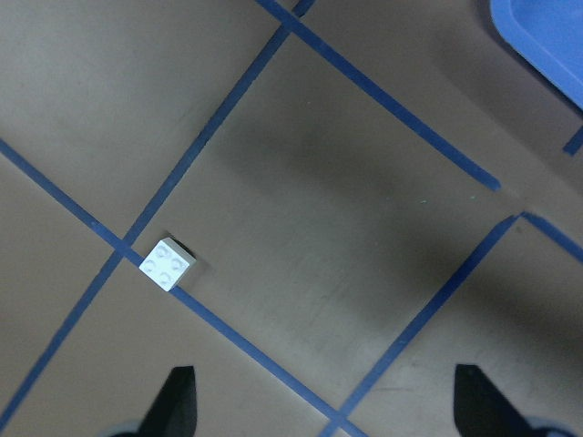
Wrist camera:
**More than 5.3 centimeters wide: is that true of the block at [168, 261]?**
No

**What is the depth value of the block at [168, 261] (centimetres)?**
Approx. 35.2 centimeters

